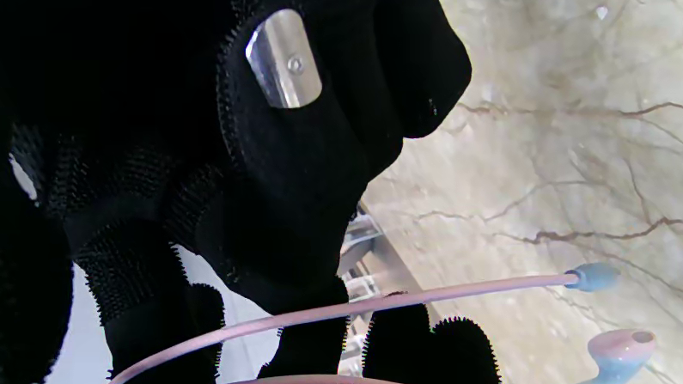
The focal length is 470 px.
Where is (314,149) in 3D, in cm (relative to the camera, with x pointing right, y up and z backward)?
(-0.5, 0.7, -8.2)

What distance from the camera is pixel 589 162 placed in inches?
10.30

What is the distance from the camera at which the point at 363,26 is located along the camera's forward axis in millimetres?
86

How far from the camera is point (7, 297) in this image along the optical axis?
0.180 ft

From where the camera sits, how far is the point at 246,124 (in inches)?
3.08

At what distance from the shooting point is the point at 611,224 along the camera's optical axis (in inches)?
10.25

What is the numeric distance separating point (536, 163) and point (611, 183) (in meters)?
0.05

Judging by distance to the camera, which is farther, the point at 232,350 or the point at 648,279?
the point at 232,350

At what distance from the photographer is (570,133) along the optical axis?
10.58 inches

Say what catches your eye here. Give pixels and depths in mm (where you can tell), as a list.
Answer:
- plug (588,277)
- marble table (661,94): 216 mm

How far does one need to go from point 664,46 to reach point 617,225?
0.09 m

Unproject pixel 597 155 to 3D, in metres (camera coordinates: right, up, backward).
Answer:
(0.120, 0.016, -0.256)

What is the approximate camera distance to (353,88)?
87 millimetres

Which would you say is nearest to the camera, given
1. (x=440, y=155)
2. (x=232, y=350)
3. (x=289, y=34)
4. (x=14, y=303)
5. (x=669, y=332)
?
(x=14, y=303)

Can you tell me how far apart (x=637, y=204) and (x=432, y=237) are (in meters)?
0.25

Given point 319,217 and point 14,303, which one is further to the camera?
point 319,217

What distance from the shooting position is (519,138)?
12.16 inches

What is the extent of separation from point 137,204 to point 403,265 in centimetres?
50.9
